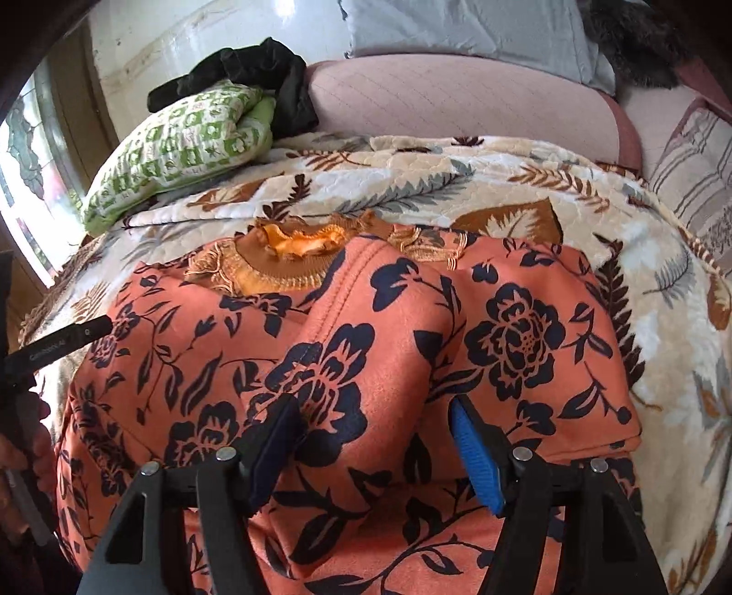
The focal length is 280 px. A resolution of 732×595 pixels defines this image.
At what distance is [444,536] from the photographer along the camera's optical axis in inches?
4.15

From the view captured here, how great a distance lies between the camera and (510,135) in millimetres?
375

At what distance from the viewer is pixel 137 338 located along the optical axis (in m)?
0.175

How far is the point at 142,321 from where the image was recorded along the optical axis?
18.8cm

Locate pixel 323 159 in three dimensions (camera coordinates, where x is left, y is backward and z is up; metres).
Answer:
(0.079, -0.401, 0.269)

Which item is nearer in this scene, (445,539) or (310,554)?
(310,554)

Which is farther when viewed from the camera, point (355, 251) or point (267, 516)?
point (355, 251)

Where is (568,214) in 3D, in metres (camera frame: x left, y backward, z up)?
(-0.249, -0.271, 0.137)

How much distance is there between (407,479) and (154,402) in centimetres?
16.8

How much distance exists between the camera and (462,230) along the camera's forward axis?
245 millimetres

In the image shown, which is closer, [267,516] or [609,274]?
[267,516]

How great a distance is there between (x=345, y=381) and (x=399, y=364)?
0.92 inches

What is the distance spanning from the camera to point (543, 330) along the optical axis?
162 millimetres

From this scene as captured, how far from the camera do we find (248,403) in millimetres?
144

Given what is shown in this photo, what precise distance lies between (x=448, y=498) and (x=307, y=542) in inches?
2.94

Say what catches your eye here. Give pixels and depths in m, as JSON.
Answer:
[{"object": "orange floral garment", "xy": [366, 366], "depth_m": 0.109}]

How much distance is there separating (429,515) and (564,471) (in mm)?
76

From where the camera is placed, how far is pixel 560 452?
0.117 meters
